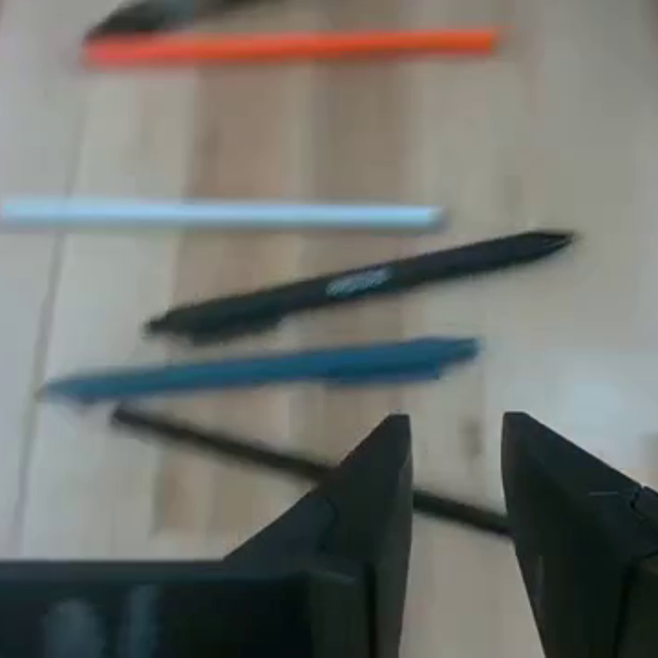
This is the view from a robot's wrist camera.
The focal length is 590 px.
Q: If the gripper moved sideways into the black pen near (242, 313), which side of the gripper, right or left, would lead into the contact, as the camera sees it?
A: left
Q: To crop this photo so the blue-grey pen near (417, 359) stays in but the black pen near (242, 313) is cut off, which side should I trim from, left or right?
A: left
